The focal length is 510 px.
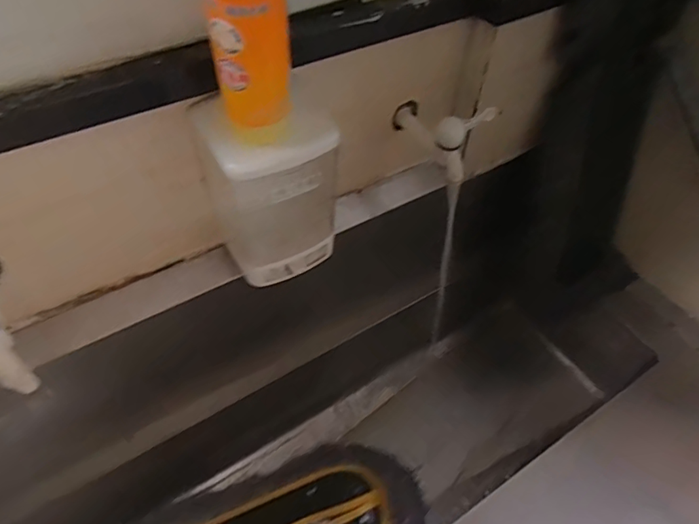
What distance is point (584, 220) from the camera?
879 millimetres

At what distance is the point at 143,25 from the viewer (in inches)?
16.46

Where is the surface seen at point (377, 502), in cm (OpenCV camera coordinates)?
(4.6, 39.7, 84.5)

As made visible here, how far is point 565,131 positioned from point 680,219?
219 millimetres

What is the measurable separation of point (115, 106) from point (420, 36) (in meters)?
0.335

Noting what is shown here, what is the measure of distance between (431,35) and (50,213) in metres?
0.438

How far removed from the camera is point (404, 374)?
1019 mm

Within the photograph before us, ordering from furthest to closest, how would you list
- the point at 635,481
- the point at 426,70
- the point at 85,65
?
the point at 635,481
the point at 426,70
the point at 85,65

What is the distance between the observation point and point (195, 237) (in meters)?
0.592

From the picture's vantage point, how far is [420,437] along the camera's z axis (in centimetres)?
96.4

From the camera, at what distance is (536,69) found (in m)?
0.674

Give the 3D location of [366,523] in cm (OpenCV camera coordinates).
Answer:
(2.8, 42.0, 82.1)

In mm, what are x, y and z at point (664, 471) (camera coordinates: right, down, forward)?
(470, 312, 748)

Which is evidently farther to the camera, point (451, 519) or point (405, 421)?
point (405, 421)

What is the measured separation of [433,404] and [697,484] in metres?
0.433

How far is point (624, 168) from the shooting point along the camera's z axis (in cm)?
75.8

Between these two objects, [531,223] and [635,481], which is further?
[531,223]

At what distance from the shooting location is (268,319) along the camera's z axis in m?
0.961

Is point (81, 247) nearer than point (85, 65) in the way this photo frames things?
No

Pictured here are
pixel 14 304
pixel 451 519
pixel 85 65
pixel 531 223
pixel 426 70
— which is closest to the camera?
pixel 85 65

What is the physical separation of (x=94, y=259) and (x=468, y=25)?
0.478 meters

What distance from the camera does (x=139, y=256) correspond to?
57.9 cm

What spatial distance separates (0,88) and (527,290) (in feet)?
2.952
